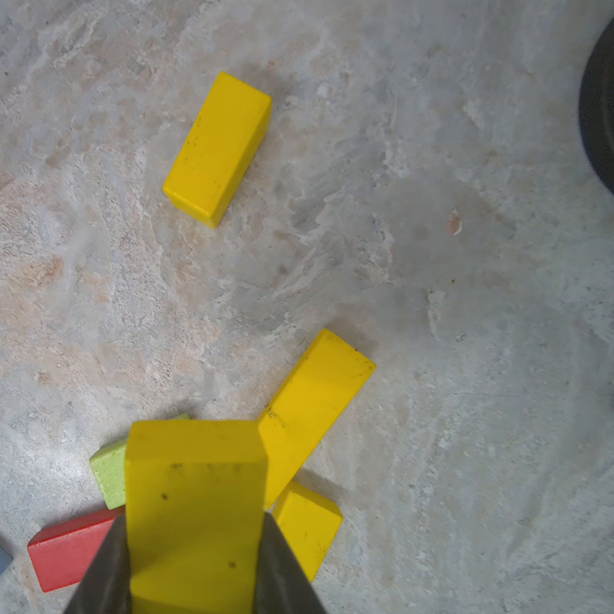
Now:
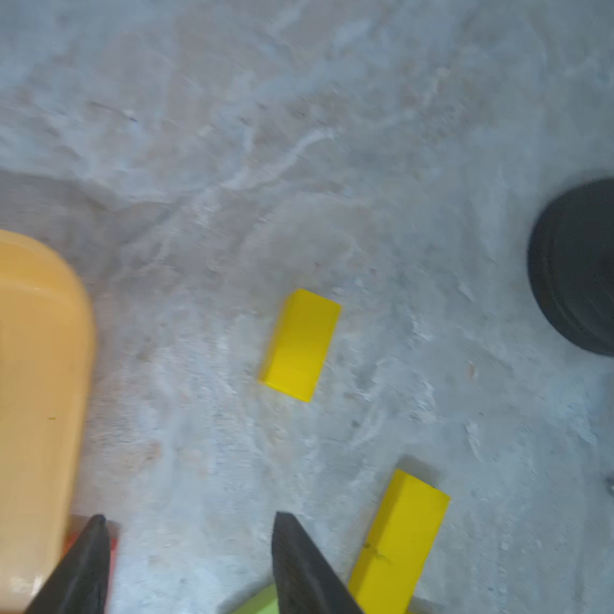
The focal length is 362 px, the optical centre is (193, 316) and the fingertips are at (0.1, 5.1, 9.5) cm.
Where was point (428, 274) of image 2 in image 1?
[422, 86]
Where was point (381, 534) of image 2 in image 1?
[281, 392]
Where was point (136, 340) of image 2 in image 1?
[48, 142]
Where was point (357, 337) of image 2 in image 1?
[306, 163]
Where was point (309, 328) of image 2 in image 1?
[224, 122]
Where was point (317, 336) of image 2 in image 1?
[232, 134]
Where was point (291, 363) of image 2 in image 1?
[193, 166]
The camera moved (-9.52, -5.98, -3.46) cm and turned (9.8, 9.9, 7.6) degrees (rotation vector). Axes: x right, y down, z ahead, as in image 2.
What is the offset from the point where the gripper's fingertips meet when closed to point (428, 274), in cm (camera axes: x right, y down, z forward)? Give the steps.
Match in image 1: (422, 86)
Lens distortion: small
Corrected for the turn = (422, 86) rotated by (-9.8, -9.9, -7.6) degrees = (305, 159)
Shift in x = 305 - 428 = -123 px
Pixels from centre = 305 - 193 = 112 px
Depth = (focal length × move right - pixels from centre × move ahead) / shift = (362 × (-9.52) - 112 × (-3.46)) / (-123) = (-3446.24 - (-387.52)) / (-123) = -3058.72 / (-123) = 24.9 cm
Right of the camera ≈ 16.2 cm
Down from the camera ≈ -2.7 cm
From the fingertips = (right, down, depth) - fingertips = (16.2, -2.7, 24.9) - (0.1, 5.1, 9.5) = (16.1, -7.8, 15.4) cm
Between the fingers? no
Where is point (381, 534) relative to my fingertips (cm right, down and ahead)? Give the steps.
Match in image 1: (281, 392)
Lens distortion: small
Corrected for the turn = (281, 392) rotated by (-9.8, -9.9, -7.6) degrees = (233, 448)
Shift in x = 233 - 381 = -148 px
Pixels from centre = 233 - 193 = 40 px
Depth = (focal length × move right - pixels from centre × move ahead) / shift = (362 × (-9.52) - 40 × (-3.46)) / (-148) = (-3446.24 - (-138.4)) / (-148) = -3307.84 / (-148) = 22.4 cm
Right of the camera ≈ 11.7 cm
Down from the camera ≈ 12.6 cm
From the fingertips = (right, down, depth) - fingertips = (11.7, 12.6, 22.4) - (0.1, 5.1, 9.5) = (11.6, 7.5, 12.9) cm
Between the fingers? no
